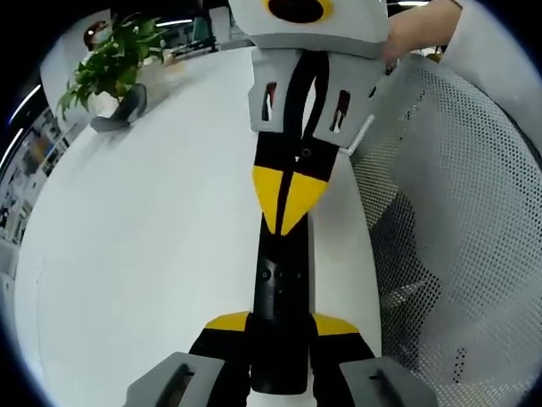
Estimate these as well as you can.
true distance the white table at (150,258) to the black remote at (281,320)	13.5 centimetres.
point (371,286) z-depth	12.4 centimetres.
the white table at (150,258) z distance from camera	14.9 centimetres.
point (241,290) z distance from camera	13.1 centimetres.
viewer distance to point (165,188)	19.9 centimetres.
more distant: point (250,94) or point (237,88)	Point (237,88).
